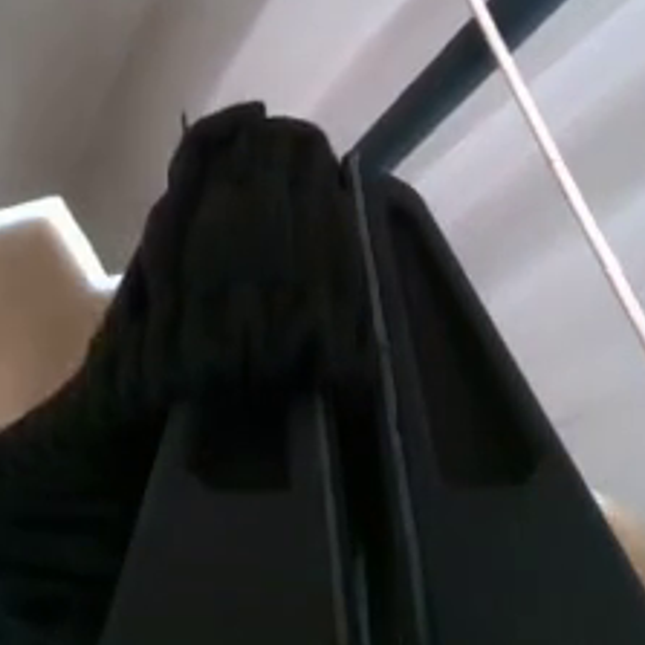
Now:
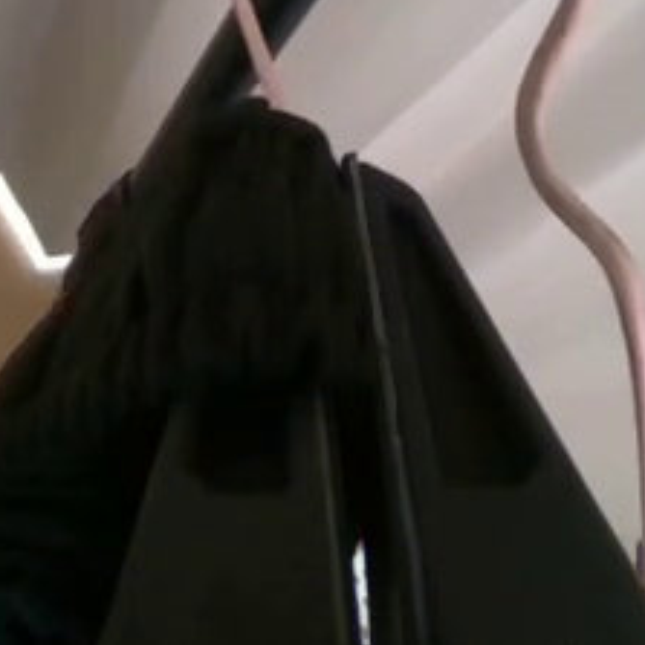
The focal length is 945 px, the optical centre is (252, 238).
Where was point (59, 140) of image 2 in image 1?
[129, 156]
